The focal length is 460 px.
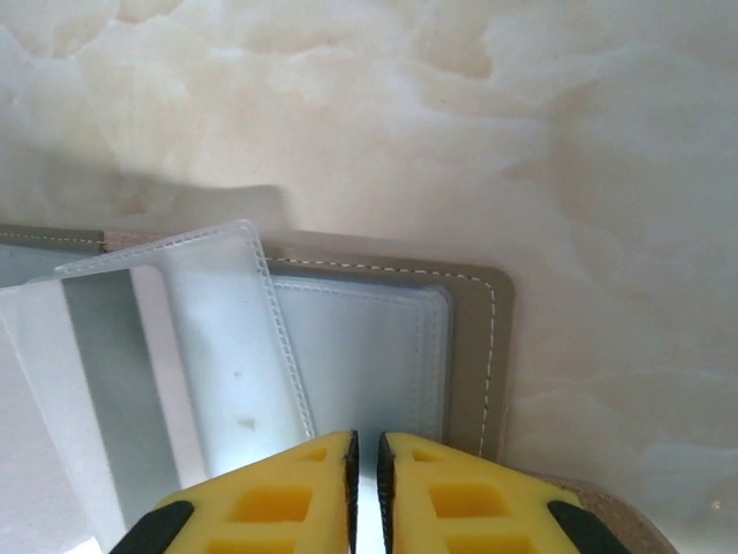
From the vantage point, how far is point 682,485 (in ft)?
0.26

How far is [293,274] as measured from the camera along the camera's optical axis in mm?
99

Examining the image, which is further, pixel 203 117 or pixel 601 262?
pixel 203 117

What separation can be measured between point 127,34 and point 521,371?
0.377ft

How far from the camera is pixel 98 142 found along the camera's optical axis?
0.375ft

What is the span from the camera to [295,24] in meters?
0.09

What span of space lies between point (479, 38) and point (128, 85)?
0.08 metres

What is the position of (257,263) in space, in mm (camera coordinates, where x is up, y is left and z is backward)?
(4, 25, -100)

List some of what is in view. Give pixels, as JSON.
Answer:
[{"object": "pale striped card", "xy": [92, 381]}]

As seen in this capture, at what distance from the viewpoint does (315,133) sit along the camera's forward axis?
0.303 feet

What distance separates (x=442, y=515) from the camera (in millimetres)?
71

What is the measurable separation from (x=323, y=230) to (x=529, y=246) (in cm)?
4.1

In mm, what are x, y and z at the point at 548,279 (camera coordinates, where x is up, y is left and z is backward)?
(0, -32, -81)

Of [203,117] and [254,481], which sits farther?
[203,117]

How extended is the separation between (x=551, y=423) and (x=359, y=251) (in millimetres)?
50

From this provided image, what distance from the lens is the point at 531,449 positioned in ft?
0.29

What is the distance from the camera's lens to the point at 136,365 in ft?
0.39
